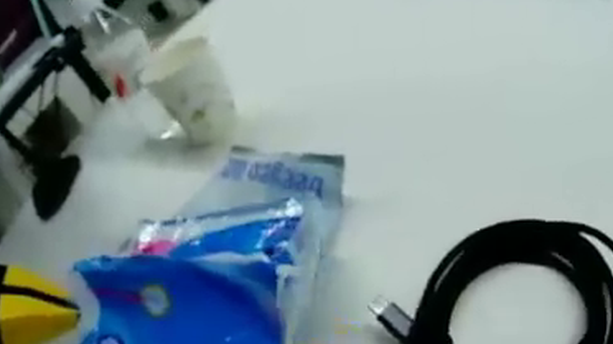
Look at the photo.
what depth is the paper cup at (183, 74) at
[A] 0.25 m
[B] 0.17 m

A

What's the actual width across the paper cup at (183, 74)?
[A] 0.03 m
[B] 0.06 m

B

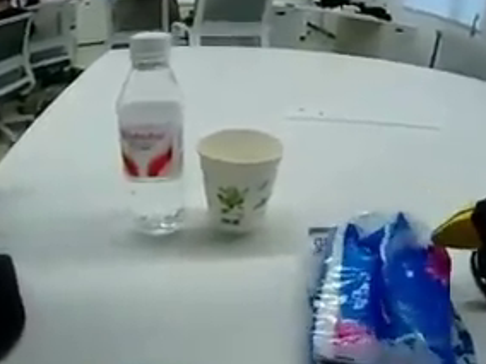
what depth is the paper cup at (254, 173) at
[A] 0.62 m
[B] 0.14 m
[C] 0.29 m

C

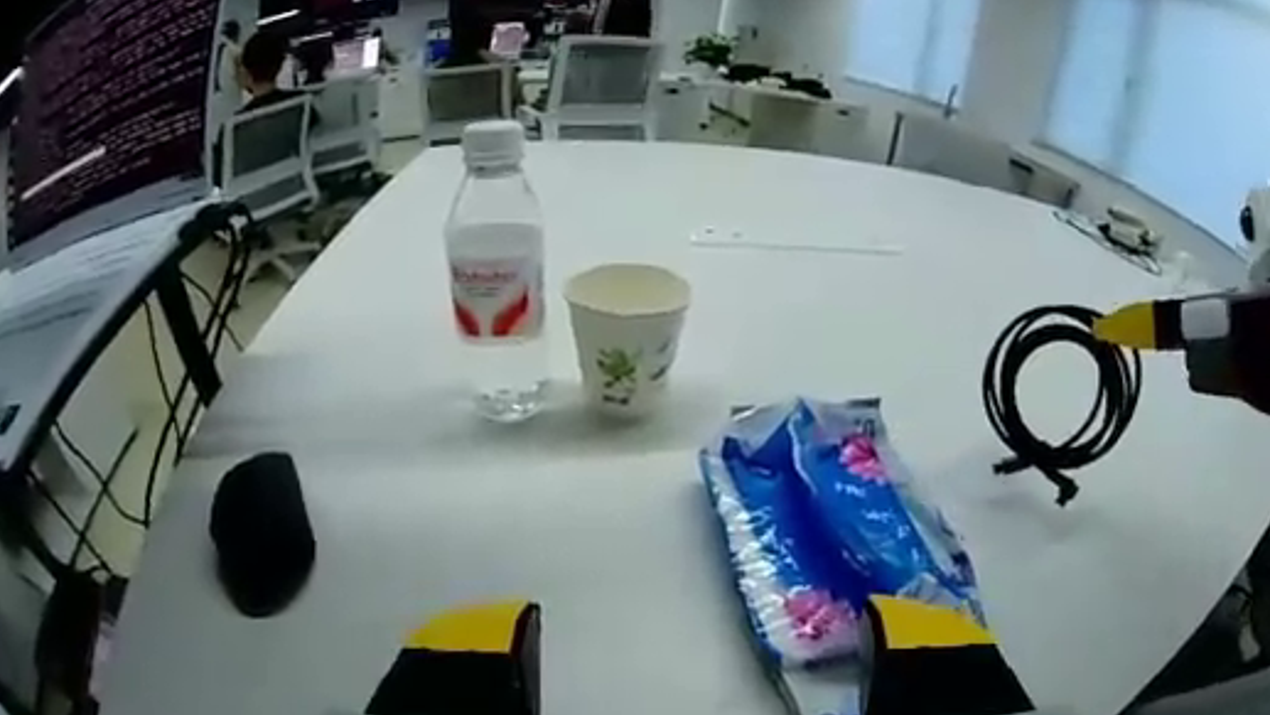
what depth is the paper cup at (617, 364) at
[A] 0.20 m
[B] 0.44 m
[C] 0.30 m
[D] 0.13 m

C

